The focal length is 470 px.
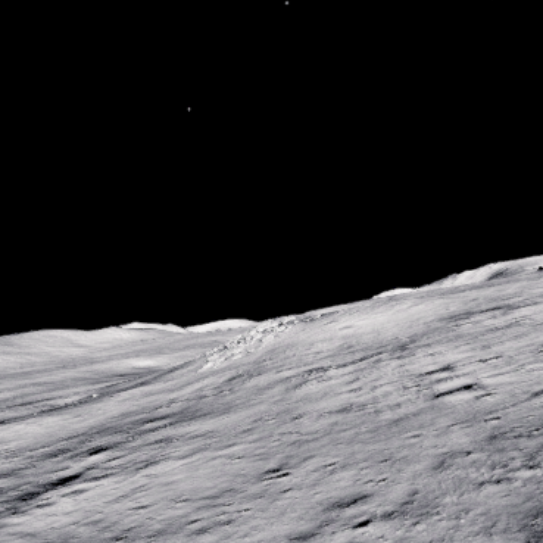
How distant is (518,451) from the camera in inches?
466

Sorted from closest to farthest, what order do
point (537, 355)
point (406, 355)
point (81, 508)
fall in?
1. point (81, 508)
2. point (537, 355)
3. point (406, 355)

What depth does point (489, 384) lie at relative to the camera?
1705 cm

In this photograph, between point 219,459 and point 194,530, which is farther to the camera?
point 219,459

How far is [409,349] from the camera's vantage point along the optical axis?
84.7 ft

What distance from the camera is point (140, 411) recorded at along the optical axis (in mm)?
29177

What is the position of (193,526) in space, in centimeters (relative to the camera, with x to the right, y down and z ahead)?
(-204, 655, 1230)

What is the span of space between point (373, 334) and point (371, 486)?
20590mm

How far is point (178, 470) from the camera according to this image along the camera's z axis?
16.7 metres

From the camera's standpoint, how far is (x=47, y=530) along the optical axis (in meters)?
14.3

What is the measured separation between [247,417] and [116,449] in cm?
627

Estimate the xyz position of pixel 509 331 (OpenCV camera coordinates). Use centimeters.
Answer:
(1165, 300, 2400)

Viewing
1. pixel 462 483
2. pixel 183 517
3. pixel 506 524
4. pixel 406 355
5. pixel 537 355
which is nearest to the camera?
pixel 506 524

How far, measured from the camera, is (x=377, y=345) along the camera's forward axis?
29.0 metres

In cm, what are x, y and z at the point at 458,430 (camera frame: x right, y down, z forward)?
(527, 454, 1393)

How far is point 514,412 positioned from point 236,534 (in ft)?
28.1

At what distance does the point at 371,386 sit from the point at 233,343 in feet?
81.0

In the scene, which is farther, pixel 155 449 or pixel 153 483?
pixel 155 449

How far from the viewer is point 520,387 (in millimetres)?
15980

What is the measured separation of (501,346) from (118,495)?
55.4ft

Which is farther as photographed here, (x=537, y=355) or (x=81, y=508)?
(x=537, y=355)

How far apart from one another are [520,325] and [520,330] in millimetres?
1048

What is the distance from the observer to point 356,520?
34.9 feet
